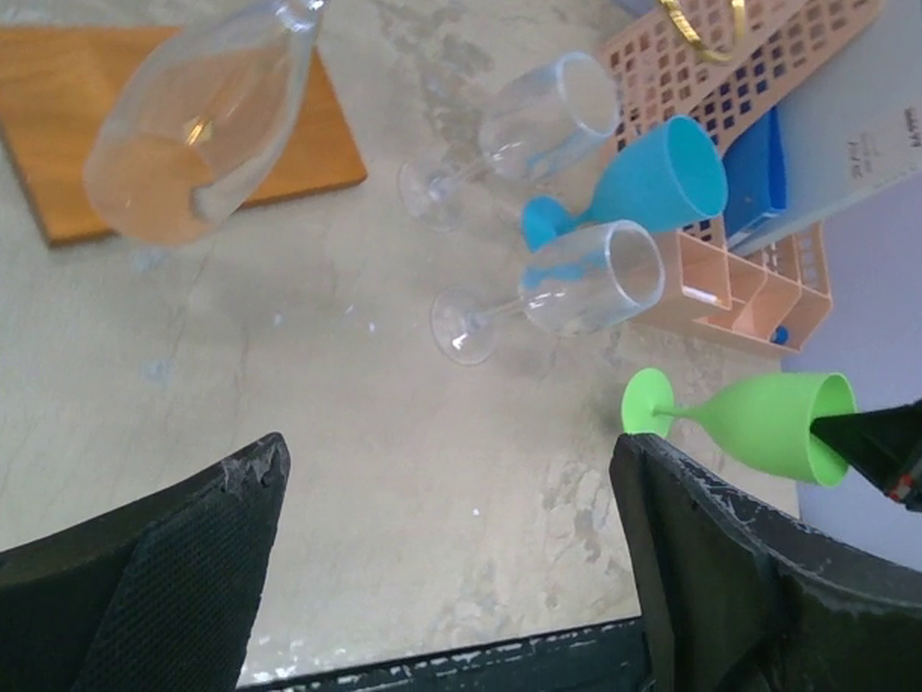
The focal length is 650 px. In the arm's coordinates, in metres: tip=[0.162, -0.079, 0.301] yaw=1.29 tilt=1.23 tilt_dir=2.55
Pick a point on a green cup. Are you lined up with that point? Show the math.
Green cup: pixel (756, 418)
Going straight down, the gripper lands at: (147, 490)
Error right in the picture ≈ 0.371 m
Error up in the picture ≈ 0.058 m
Picture right, in the arm's axes = (cos(yaw), sin(yaw)) = (cos(1.29), sin(1.29)) = (0.277, 0.961)
Picture up, in the arm's axes = (-sin(yaw), cos(yaw)) = (-0.961, 0.277)
Move = error right · picture right + error up · picture up = 0.371 · (0.277, 0.961) + 0.058 · (-0.961, 0.277) = (0.047, 0.373) m
Target = tip + move = (0.162, -0.079) + (0.047, 0.373) = (0.209, 0.294) m
Length of the move = √(0.047² + 0.373²) = 0.376 m
Lined up (within 0.02 m)? 0.376 ≥ 0.02, so no
